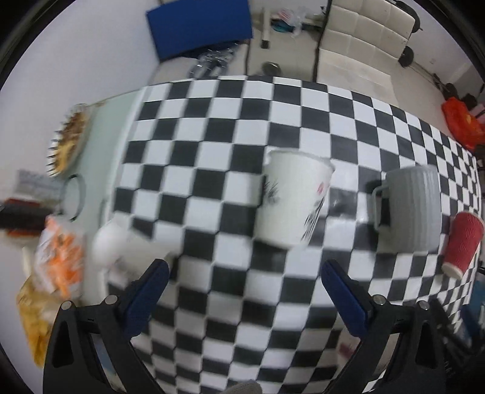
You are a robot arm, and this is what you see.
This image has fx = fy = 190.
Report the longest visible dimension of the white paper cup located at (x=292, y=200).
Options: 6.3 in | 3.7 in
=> 3.7 in
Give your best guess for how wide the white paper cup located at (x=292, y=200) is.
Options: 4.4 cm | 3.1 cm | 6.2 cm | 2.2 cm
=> 6.2 cm
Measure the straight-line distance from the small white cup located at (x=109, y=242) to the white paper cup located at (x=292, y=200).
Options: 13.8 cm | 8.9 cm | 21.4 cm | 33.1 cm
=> 21.4 cm
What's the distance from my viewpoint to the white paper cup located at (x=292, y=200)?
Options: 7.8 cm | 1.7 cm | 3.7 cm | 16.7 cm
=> 16.7 cm
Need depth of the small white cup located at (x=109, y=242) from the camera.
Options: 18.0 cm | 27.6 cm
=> 18.0 cm
